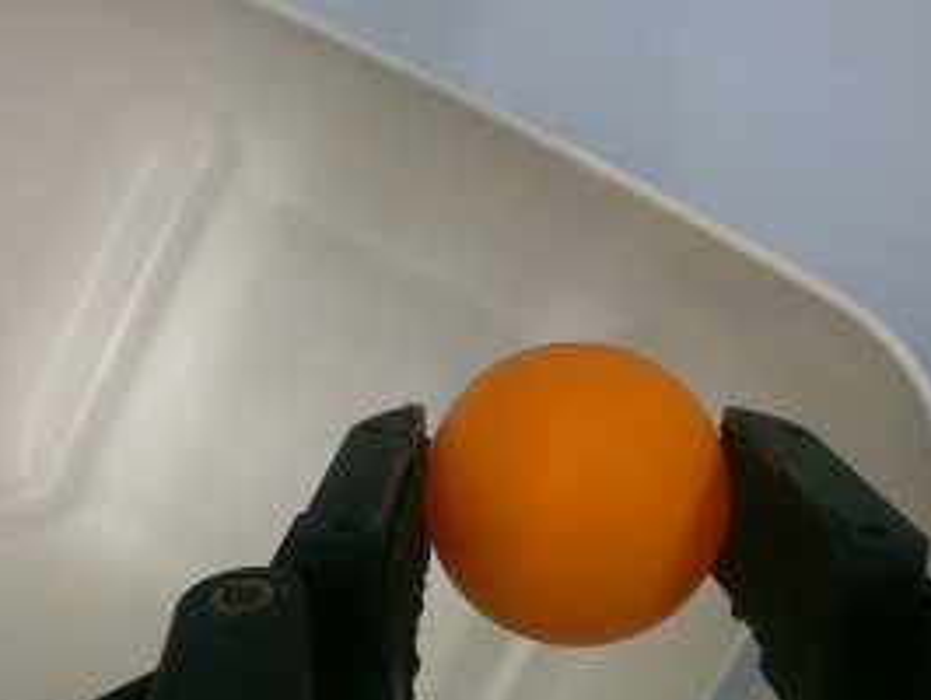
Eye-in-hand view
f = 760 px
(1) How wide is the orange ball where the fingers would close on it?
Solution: About 3.4 cm.
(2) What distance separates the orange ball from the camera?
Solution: About 7.6 cm.
